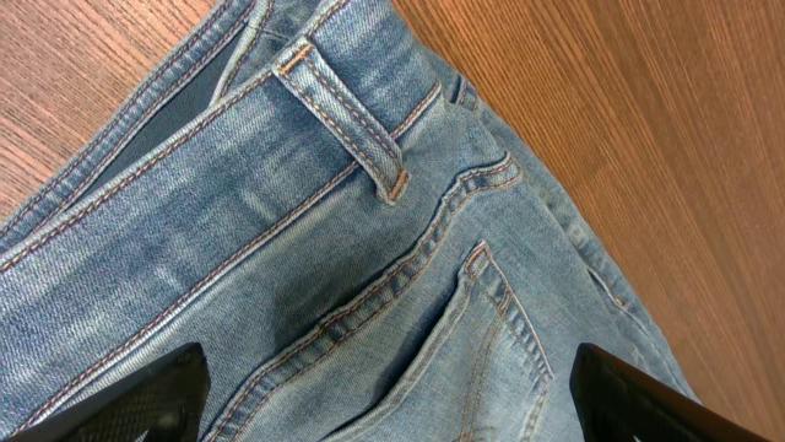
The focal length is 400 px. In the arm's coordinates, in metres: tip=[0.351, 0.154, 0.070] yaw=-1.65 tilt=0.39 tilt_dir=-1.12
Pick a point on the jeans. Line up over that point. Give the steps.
Jeans: at (307, 216)
Spot straight below the gripper: (329, 256)
Gap right in the image ≈ -0.007 m
Gap up in the image ≈ 0.017 m
Image right, in the arm's axes = (cos(yaw), sin(yaw)) = (cos(-1.65), sin(-1.65)) = (-0.079, -0.997)
Image up, in the arm's axes = (-sin(yaw), cos(yaw)) = (0.997, -0.079)
Move = gap right * image right + gap up * image up = -0.007 * (-0.079, -0.997) + 0.017 * (0.997, -0.079) = (0.018, 0.006) m
Goal = tip + move = (0.351, 0.154) + (0.018, 0.006) = (0.369, 0.160) m
Distance to move = sqrt(0.018^2 + 0.006^2) = 0.019 m
Already lined up (within 0.02 m)? 0.019 < 0.02, so yes
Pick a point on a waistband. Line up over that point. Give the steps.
Waistband: at (120, 255)
Spot straight below the gripper: (329, 256)
Gap right in the image ≈ -0.073 m
Gap up in the image ≈ 0.009 m
Image right, in the arm's axes = (cos(yaw), sin(yaw)) = (cos(-1.65), sin(-1.65)) = (-0.079, -0.997)
Image up, in the arm's axes = (-sin(yaw), cos(yaw)) = (0.997, -0.079)
Move = gap right * image right + gap up * image up = -0.073 * (-0.079, -0.997) + 0.009 * (0.997, -0.079) = (0.015, 0.072) m
Goal = tip + move = (0.351, 0.154) + (0.015, 0.072) = (0.366, 0.226) m
Distance to move = sqrt(0.015^2 + 0.072^2) = 0.074 m
Already lined up (within 0.02 m)? 0.074 >= 0.02, so no
